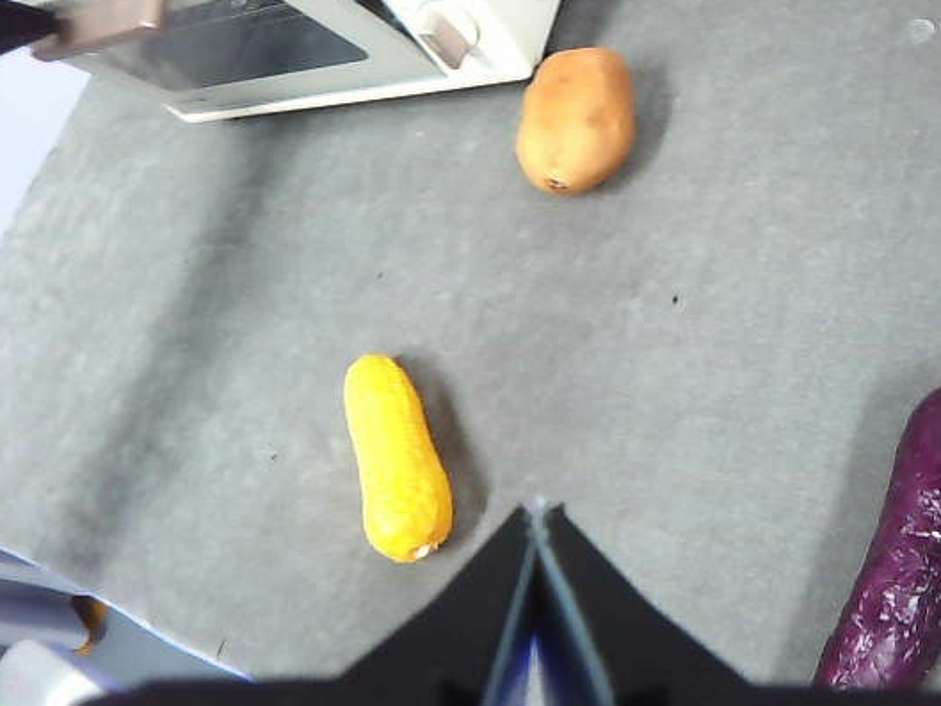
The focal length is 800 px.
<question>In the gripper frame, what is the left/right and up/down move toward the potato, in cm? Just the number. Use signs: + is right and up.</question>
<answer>1.8, 4.2</answer>
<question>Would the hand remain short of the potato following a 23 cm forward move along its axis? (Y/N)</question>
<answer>Y</answer>
